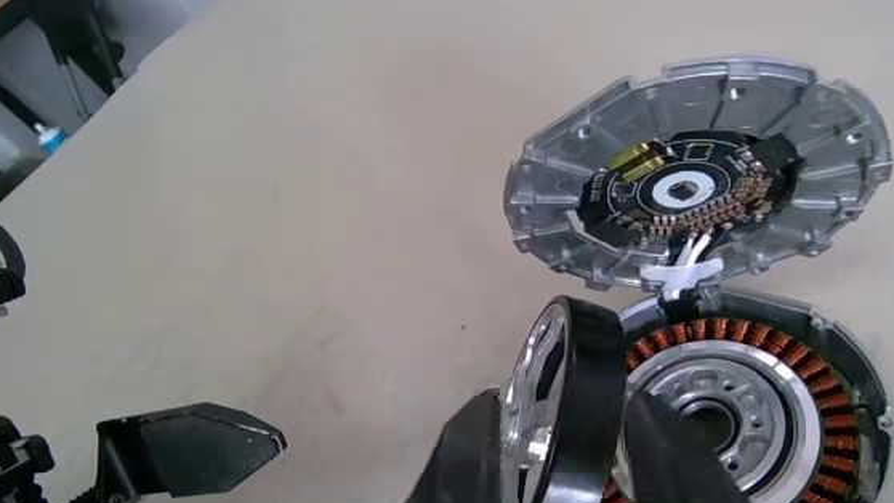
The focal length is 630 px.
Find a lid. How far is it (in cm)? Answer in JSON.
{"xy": [715, 170], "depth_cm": 15.1}
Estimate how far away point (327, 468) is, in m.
0.248
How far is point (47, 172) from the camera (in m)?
0.621
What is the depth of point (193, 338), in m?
0.342
